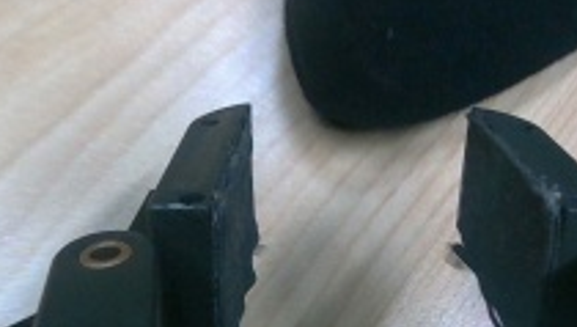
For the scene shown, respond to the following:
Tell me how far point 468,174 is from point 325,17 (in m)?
0.064

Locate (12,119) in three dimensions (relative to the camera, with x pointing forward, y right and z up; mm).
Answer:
(129, -59, 10)

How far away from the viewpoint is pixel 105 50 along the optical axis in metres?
0.140

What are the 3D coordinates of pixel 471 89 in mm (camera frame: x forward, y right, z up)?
(147, 46, 19)

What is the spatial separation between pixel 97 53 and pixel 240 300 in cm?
7.9

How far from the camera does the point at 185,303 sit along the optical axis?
0.250ft

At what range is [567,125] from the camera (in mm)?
148

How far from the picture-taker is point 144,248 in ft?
0.237

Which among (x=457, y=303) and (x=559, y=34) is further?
(x=559, y=34)

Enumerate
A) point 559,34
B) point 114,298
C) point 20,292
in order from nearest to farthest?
point 114,298 → point 20,292 → point 559,34

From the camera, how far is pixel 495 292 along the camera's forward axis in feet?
0.291

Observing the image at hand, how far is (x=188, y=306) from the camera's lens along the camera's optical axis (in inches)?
3.00

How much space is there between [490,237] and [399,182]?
4.5 centimetres

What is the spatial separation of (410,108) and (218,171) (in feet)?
0.238

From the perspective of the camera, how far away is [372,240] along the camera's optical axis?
0.128 m

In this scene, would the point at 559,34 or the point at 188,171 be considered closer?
the point at 188,171

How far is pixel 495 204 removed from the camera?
8.8 centimetres

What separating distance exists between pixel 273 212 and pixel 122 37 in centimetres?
5.7

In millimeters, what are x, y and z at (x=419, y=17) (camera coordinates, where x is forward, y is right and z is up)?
(151, 34, 38)

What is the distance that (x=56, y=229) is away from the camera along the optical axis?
0.120 m

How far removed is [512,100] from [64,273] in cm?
11.9

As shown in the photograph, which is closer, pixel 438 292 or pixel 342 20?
pixel 438 292

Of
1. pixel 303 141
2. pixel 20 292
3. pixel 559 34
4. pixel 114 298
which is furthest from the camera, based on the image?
pixel 559 34
